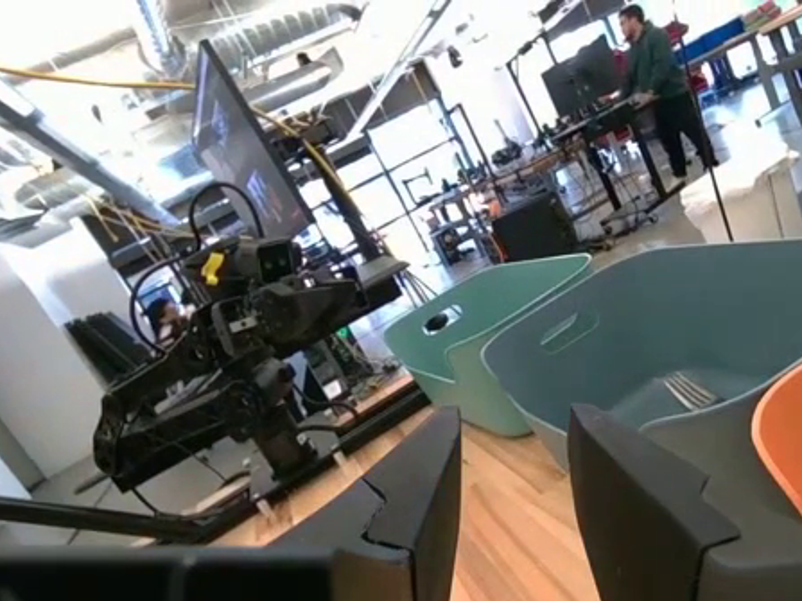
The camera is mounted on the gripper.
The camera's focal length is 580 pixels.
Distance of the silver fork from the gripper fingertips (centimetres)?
42.9
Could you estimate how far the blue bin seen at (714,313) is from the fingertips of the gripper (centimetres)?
39.8
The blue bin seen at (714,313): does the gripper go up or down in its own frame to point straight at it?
down
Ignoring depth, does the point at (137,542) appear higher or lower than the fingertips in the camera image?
lower
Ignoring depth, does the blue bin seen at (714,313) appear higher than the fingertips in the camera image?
yes
